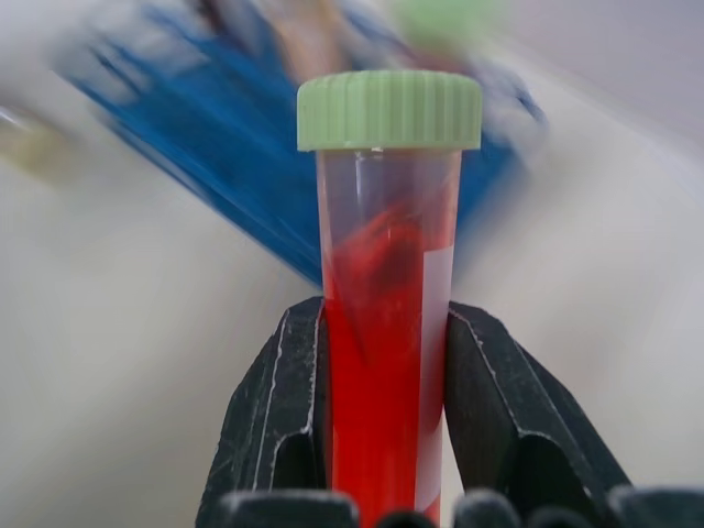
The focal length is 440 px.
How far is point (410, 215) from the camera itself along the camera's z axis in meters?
0.077

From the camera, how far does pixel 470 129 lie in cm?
7.8

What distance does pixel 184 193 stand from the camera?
0.820 feet

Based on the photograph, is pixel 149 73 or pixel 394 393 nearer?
pixel 394 393

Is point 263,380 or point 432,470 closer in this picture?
point 263,380

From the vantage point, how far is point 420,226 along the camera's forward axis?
0.255ft

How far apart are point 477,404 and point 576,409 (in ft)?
0.048

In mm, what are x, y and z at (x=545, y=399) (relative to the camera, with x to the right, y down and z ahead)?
(29, 20, 63)

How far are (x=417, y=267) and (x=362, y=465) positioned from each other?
1.75 inches

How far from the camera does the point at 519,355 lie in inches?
2.79

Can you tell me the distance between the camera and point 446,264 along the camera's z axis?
0.272 feet

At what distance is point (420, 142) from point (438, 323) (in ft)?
0.114

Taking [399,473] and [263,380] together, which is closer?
[263,380]

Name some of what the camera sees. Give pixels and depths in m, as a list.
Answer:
- tube (384, 331): 0.080 m

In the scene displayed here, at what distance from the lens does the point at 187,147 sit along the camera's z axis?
213mm

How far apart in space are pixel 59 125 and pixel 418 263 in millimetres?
287

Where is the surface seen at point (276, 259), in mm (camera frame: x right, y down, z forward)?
(-37, -3, 229)

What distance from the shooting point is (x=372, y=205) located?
0.252ft
